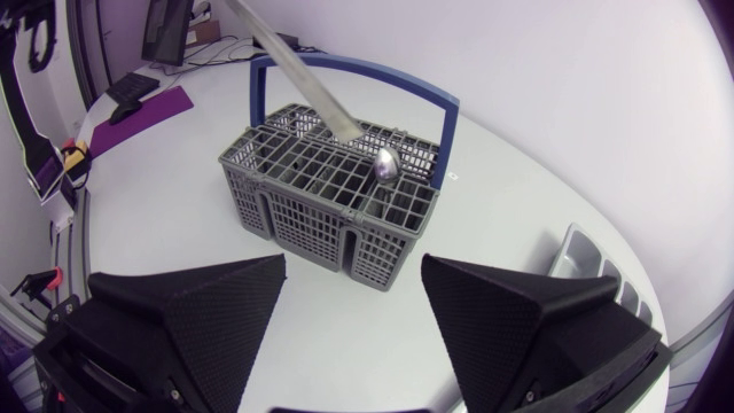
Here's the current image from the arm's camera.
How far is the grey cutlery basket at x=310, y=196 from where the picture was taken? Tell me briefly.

218 millimetres from the camera.

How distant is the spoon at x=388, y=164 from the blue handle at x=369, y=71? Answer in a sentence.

My estimate is 84 millimetres.

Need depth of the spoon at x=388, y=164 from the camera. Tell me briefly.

233 millimetres, roughly.

